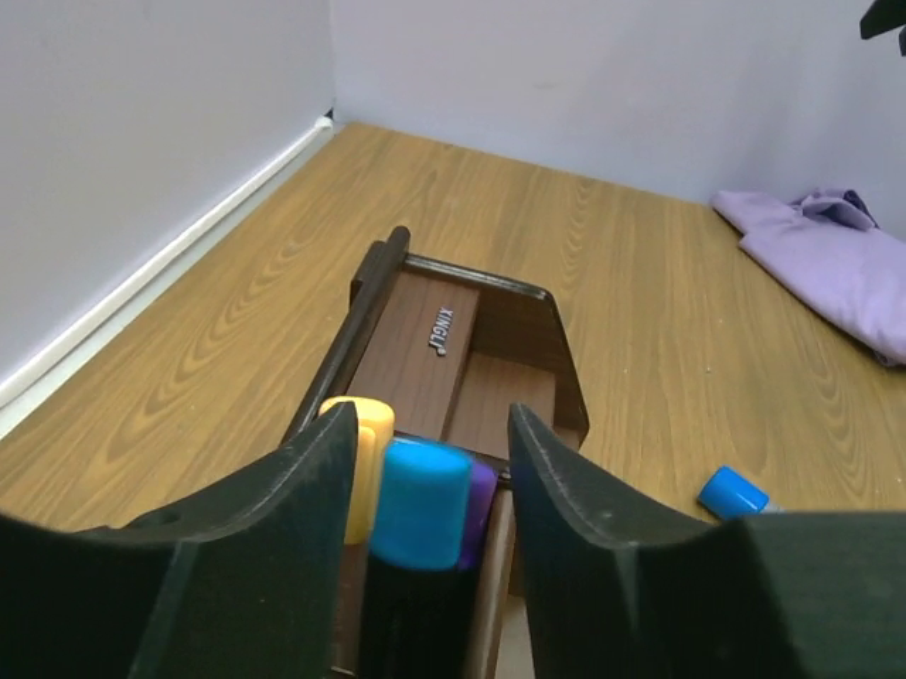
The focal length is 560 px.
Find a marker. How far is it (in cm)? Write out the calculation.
Pixel: (414, 576)
Endpoints: (368, 557), (456, 564)
Span in the image = sqrt((456 - 368)**2 + (564 - 557)**2) = 88 px
Physical span ~ 2.6 cm
Distance = focal length * physical span / span in the image = 560 * 2.6 / 88 = 16.5 cm
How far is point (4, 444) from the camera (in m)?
0.319
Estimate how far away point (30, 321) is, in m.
0.365
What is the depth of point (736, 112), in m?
0.608
